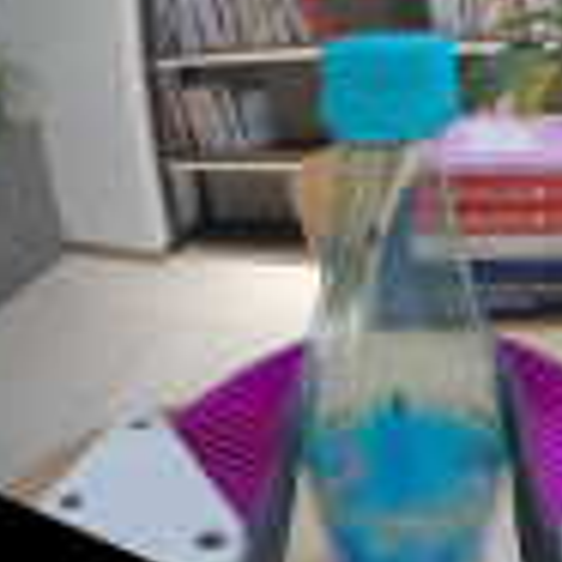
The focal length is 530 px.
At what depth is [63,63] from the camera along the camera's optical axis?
197.8cm

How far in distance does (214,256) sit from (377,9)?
1213mm

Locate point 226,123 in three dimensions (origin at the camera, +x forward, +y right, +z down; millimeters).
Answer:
(2077, -233, -621)

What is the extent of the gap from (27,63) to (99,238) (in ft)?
2.814

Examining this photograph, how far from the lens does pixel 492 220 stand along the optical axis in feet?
1.154

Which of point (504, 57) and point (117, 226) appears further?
point (117, 226)

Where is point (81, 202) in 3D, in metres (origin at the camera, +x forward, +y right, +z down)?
(2.300, -0.928, -0.303)

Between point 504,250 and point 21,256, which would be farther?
point 21,256

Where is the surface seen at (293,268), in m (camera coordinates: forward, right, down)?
(2.079, 0.046, -0.046)

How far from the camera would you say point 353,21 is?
1.832 metres

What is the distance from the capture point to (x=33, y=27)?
6.414 ft

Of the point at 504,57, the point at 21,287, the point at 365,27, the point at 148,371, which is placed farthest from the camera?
the point at 21,287

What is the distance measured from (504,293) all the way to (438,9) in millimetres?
1532

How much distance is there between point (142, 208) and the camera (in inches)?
85.83

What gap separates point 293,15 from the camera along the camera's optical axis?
5.715 ft

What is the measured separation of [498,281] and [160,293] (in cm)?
177.5

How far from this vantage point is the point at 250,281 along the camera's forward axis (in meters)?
2.033

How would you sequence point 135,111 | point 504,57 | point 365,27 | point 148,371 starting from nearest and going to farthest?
point 504,57 → point 148,371 → point 365,27 → point 135,111

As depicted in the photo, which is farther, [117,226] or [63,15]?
[117,226]

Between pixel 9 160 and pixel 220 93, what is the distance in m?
0.978

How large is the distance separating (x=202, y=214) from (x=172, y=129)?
0.494 metres

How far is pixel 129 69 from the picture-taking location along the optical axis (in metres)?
1.897

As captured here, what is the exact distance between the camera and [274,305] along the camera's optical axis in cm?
186.7
